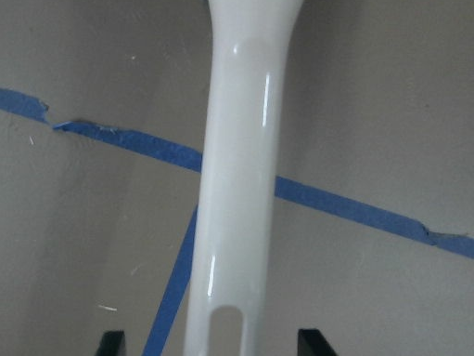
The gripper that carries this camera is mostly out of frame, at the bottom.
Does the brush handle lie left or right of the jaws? right
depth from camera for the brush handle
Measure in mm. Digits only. 132
